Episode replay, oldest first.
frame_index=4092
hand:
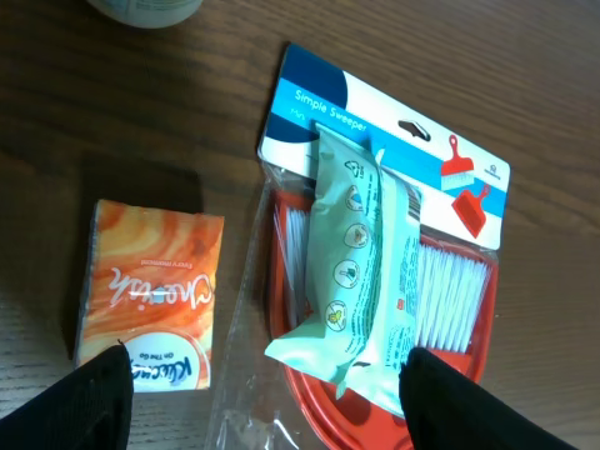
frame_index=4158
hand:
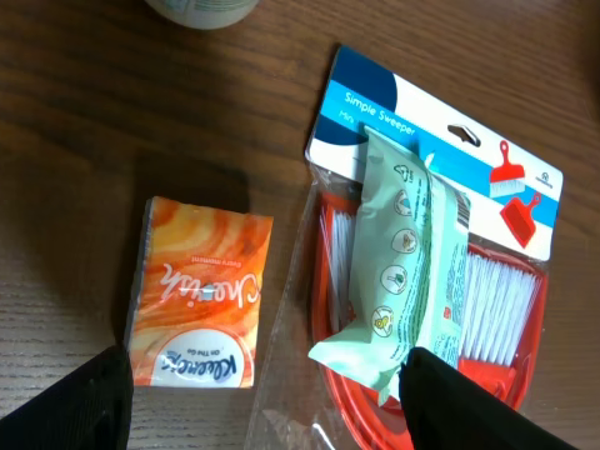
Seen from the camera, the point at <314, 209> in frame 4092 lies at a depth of 21.1 centimetres.
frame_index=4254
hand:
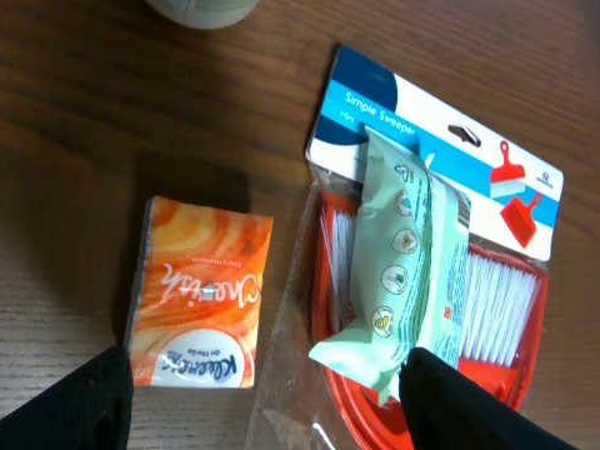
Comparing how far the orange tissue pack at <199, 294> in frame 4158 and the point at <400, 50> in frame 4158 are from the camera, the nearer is the orange tissue pack at <199, 294> in frame 4158.
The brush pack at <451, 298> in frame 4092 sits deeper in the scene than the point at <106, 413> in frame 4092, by 18.5 centimetres.
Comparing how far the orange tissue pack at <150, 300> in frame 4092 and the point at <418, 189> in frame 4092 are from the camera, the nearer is the orange tissue pack at <150, 300> in frame 4092.
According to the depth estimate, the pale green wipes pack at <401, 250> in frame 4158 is 18.9 centimetres from the camera.
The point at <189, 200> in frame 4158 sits 18.9 centimetres from the camera.
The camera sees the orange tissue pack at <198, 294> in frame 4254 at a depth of 15.7 centimetres.
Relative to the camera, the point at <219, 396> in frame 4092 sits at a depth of 19.7 centimetres.
